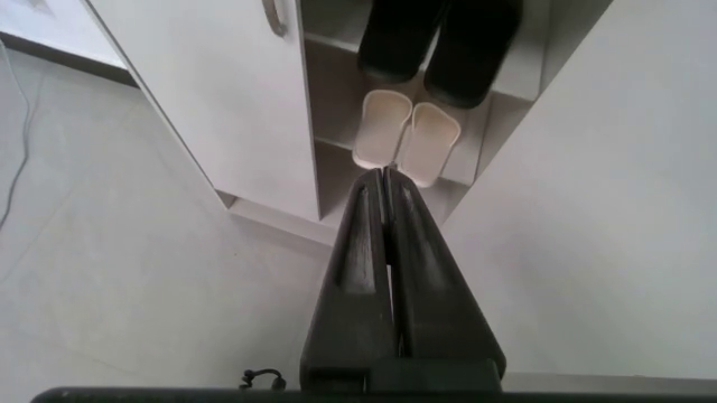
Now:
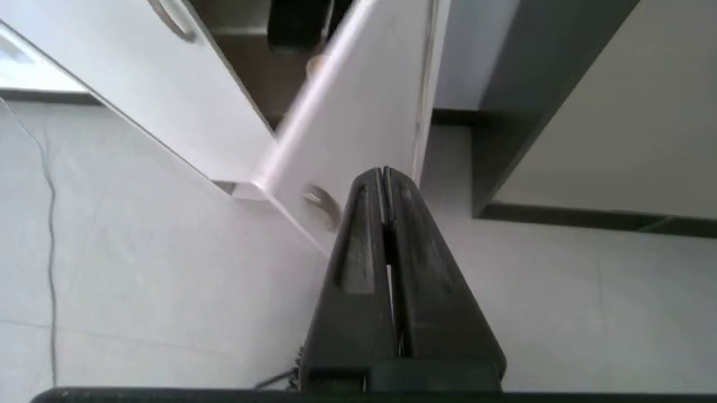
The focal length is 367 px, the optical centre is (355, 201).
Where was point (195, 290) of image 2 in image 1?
[160, 306]
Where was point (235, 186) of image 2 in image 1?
[236, 201]
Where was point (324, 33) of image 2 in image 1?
[422, 68]
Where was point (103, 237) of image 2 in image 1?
[69, 222]
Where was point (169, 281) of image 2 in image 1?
[133, 289]
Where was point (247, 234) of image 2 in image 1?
[234, 255]
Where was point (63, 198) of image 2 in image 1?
[35, 167]
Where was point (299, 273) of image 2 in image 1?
[283, 312]
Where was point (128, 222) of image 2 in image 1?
[104, 211]
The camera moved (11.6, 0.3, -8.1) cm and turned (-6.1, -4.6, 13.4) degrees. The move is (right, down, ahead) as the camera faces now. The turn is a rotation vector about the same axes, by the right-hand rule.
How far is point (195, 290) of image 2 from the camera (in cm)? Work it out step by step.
Match in image 1: (160, 306)
Lens distortion: small
Without the rotation = (160, 306) rotated by (6.1, 4.6, -13.4) degrees = (224, 298)
Disparity in x = 224 - 195 = 29 px
Pixels from centre = 224 - 355 = -131 px
Depth = (focal length * move right - pixels from centre * move ahead) / disparity = (367 * 11.6 - (-131) * (-8.1)) / 29 = (4257.2 - 1061.1) / 29 = 3196.1 / 29 = 110.2 cm
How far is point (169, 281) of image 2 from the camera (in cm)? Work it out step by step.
Match in image 1: (133, 289)
Lens distortion: small
Without the rotation = (133, 289) rotated by (6.1, 4.6, -13.4) degrees = (196, 288)
Disparity in x = 196 - 169 = 27 px
Pixels from centre = 196 - 355 = -159 px
Depth = (focal length * move right - pixels from centre * move ahead) / disparity = (367 * 11.6 - (-159) * (-8.1)) / 27 = (4257.2 - 1287.9) / 27 = 2969.3 / 27 = 110.0 cm
